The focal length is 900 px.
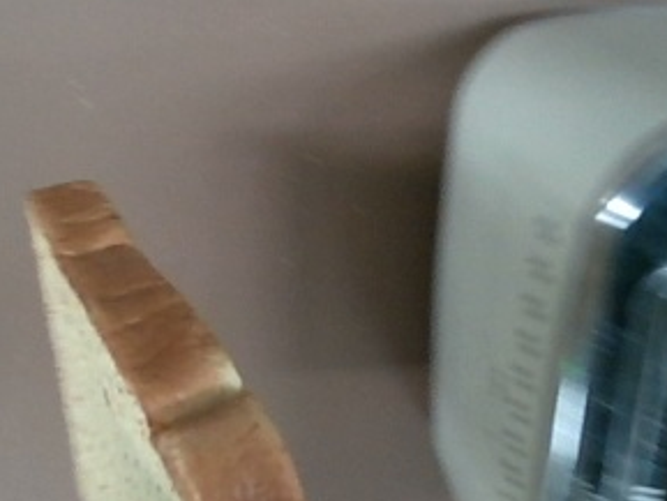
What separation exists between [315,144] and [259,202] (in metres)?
0.037

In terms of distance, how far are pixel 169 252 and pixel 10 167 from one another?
82mm

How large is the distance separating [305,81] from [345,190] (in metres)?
0.055

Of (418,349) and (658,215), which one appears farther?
(418,349)

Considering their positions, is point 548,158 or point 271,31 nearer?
point 548,158

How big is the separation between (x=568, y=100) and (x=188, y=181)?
183 mm

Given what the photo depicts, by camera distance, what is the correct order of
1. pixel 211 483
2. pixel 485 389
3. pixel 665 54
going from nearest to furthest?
pixel 211 483
pixel 665 54
pixel 485 389

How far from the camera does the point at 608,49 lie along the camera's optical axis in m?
0.323

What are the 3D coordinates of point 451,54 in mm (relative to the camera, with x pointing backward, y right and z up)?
(-405, 52, 87)

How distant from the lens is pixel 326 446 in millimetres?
477

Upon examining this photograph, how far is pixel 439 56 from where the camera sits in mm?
405

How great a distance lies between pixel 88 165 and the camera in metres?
0.401

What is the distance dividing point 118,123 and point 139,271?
25.1 centimetres

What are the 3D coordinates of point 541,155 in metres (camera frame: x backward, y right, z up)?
(-0.296, 0.067, 0.030)

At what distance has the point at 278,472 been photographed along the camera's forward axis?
0.429ft

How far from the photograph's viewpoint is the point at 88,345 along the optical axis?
157 mm

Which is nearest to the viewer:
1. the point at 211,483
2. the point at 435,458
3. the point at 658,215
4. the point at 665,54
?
the point at 211,483

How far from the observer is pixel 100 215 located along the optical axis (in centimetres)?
17.3

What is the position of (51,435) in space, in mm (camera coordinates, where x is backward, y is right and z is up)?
(-453, -146, -96)

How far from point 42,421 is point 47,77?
0.177 metres

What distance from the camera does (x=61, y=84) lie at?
1.268 ft

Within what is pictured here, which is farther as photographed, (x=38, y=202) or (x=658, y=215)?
(x=658, y=215)

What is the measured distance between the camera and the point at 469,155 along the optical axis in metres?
0.373
